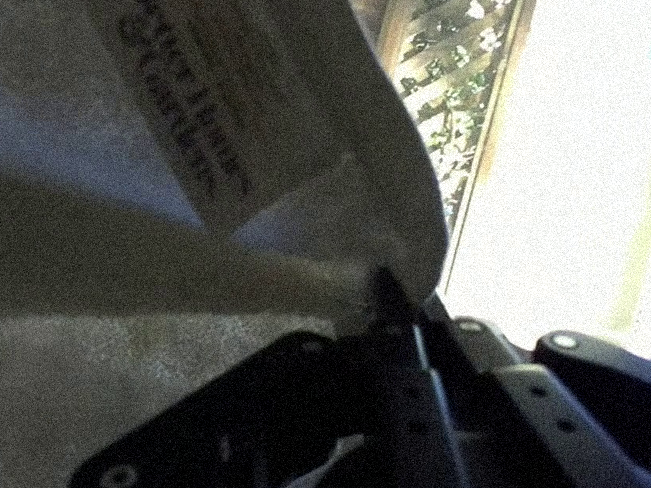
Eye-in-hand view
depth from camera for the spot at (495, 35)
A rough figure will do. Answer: 5 ft from the camera.
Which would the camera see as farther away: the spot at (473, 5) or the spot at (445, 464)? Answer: The spot at (473, 5) is farther.
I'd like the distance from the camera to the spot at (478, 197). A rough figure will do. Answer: Roughly 5 ft from the viewpoint.
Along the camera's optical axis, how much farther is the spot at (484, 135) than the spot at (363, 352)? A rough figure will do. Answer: The spot at (484, 135) is 5 ft farther back.
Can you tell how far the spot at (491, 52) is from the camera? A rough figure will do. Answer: Its depth is about 5 ft.
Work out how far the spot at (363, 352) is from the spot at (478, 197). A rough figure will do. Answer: 5 ft or so.
